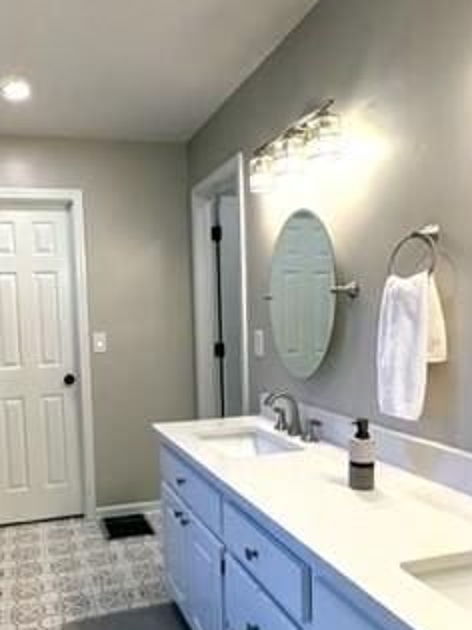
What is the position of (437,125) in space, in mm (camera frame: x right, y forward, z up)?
(530, 1632, 513)

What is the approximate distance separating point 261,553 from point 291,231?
1369 millimetres

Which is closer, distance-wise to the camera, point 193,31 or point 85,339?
point 193,31

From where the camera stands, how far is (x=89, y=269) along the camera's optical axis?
330cm

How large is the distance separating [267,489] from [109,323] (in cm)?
210

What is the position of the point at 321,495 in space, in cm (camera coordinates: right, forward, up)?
(22, 150, -50)

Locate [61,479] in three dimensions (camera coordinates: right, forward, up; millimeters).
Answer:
(-1156, 3317, -1085)

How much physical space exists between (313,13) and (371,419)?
1.50m

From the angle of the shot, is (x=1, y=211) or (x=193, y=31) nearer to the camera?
(x=193, y=31)

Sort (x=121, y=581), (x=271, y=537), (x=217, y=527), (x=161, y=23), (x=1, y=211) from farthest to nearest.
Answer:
(x=1, y=211) → (x=121, y=581) → (x=161, y=23) → (x=217, y=527) → (x=271, y=537)

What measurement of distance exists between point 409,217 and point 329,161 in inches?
18.6

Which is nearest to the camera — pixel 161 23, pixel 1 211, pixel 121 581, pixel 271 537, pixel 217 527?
pixel 271 537

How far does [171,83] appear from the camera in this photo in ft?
8.73

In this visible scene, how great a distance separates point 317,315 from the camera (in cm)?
216

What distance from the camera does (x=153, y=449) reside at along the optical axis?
137 inches

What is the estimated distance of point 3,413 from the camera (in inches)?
125

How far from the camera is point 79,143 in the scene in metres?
3.29

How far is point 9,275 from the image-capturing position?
318 cm

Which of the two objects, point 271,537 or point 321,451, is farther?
point 321,451

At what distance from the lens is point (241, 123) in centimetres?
279

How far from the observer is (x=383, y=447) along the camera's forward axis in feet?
5.85

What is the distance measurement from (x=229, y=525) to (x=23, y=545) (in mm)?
1915

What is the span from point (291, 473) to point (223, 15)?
1.69 metres
